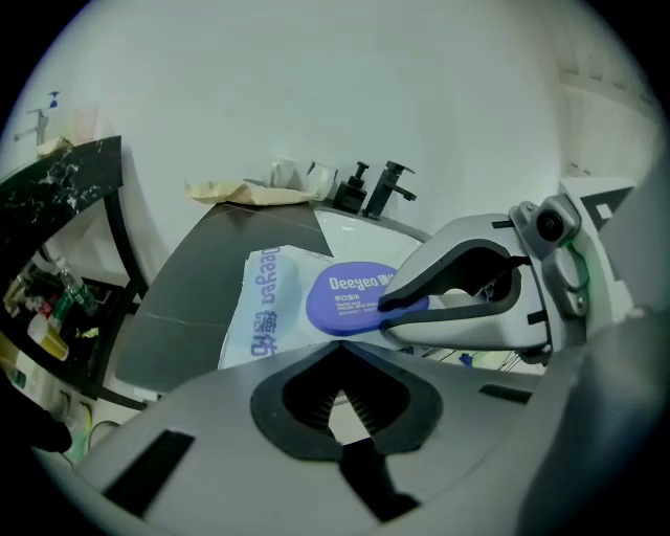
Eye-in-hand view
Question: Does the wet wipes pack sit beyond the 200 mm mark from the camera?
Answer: no

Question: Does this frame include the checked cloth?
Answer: no

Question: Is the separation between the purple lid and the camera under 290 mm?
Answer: yes

